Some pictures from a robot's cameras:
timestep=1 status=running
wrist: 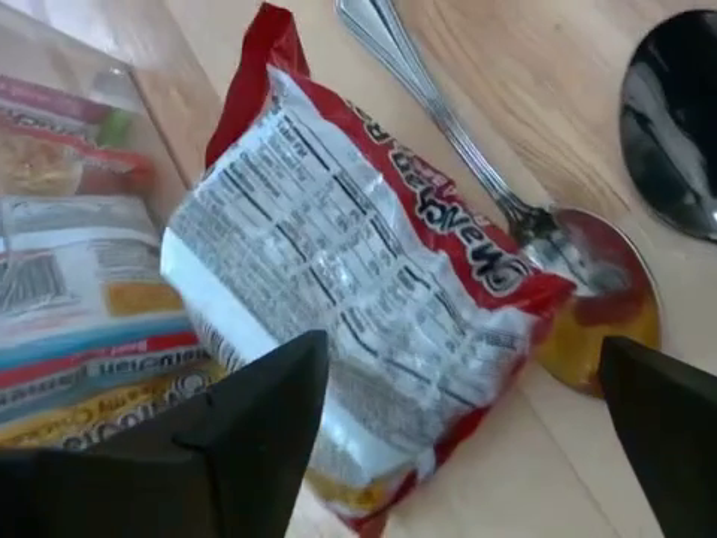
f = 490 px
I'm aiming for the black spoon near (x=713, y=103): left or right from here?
right

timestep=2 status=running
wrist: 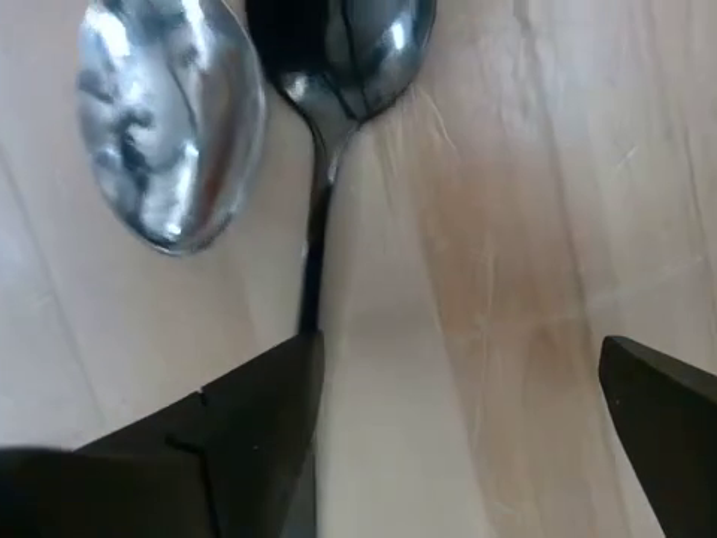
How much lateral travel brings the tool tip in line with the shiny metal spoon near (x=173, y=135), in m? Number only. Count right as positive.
-0.056

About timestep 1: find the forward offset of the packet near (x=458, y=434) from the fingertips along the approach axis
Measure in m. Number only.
0.013

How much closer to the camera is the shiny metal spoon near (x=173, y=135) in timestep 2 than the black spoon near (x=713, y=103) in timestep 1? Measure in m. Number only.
0.022

